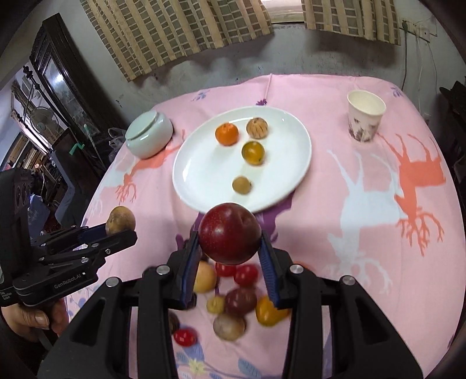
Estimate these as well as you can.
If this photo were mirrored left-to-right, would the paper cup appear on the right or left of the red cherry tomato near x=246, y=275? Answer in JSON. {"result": "left"}
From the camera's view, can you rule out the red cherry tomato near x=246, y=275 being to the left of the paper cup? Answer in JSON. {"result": "no"}
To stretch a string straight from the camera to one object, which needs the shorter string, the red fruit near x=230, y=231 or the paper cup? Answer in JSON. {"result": "the red fruit"}
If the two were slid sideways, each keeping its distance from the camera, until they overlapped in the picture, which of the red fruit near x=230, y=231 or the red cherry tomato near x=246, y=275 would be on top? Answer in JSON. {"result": "the red fruit"}
